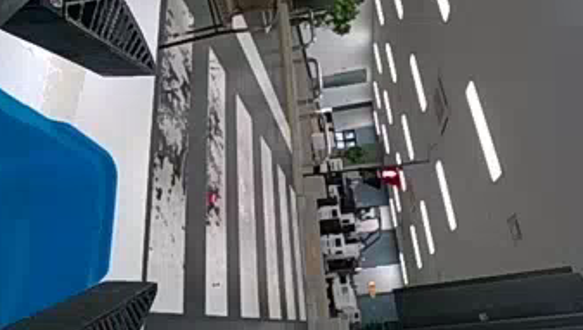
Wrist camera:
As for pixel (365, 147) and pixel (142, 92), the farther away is pixel (365, 147).
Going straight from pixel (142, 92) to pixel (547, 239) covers 347cm.
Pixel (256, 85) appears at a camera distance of 482cm.
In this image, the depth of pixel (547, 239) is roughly 305cm.
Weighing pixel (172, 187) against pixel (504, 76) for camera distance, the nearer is pixel (172, 187).
